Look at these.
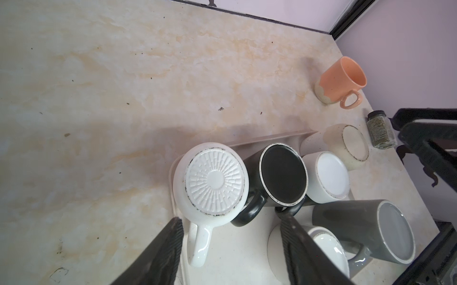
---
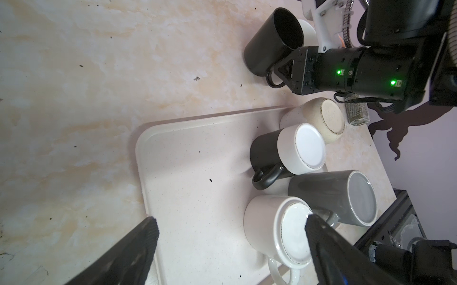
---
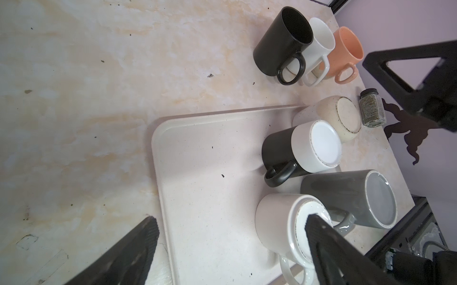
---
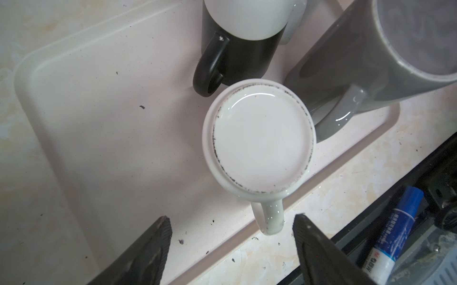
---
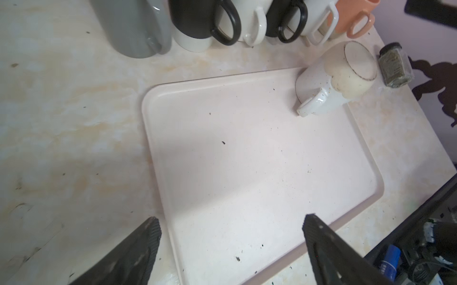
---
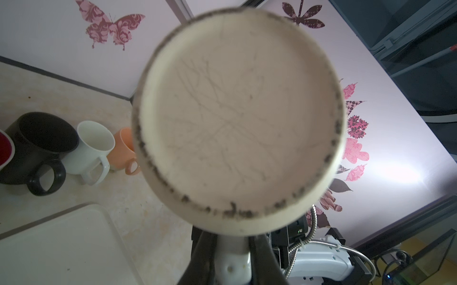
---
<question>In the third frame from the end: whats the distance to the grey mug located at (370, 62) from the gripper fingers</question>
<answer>around 12.6 centimeters</answer>
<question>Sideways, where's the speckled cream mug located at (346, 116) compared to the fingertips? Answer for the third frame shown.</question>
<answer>right: 20.9 centimeters</answer>
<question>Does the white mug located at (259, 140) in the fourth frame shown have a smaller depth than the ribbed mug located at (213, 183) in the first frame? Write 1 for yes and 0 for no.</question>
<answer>1</answer>
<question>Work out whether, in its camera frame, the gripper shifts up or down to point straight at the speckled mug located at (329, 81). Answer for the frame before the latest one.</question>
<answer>up</answer>
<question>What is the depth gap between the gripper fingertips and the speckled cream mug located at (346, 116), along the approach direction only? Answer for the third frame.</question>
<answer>around 20.6 centimeters</answer>
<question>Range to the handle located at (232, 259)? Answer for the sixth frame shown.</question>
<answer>around 6.5 centimeters</answer>
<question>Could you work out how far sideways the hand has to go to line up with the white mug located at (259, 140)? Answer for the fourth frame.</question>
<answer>right: 2.0 centimeters</answer>
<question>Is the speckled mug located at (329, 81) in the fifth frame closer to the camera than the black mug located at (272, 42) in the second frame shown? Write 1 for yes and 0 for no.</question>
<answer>1</answer>
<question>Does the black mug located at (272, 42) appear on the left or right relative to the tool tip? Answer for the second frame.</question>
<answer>right</answer>
